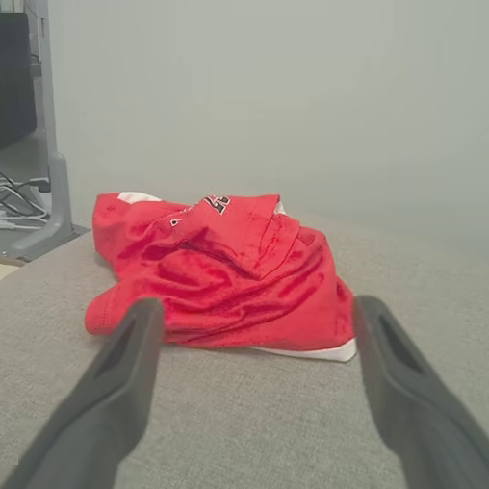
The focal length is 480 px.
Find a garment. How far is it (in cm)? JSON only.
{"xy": [226, 271], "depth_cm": 32.4}
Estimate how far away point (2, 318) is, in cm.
32.0
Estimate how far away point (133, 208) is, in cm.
39.8
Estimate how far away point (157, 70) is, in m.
0.854
